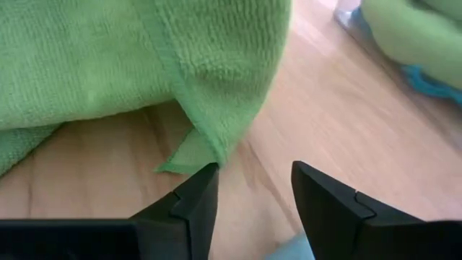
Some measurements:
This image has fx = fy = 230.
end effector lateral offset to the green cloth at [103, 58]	Left by 7cm
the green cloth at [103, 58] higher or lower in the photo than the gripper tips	Higher
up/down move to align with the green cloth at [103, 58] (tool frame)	Up by 5cm
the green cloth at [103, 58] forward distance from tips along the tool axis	2cm
